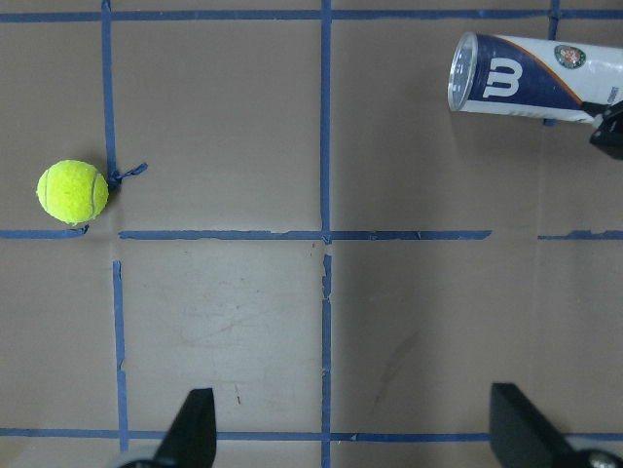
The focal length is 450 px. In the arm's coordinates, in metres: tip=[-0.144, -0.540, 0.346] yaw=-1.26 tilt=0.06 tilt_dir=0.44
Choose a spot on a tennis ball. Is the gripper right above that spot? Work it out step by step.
Tennis ball: at (72, 190)
Going straight down, the gripper lands at: (330, 269)
Error right in the image ≈ -0.258 m
Error up in the image ≈ 0.092 m
Image right, in the arm's axes = (cos(yaw), sin(yaw)) = (cos(-1.26), sin(-1.26)) = (0.306, -0.952)
Image up, in the arm's axes = (-sin(yaw), cos(yaw)) = (0.952, 0.306)
Move = error right × image right + error up × image up = -0.258 × (0.306, -0.952) + 0.092 × (0.952, 0.306) = (0.009, 0.274) m
Goal = tip + move = (-0.144, -0.540) + (0.009, 0.274) = (-0.135, -0.266) m
Distance to move = √(0.009² + 0.274²) = 0.274 m
Lined up (within 0.02 m)? 0.274 ≥ 0.02, so no
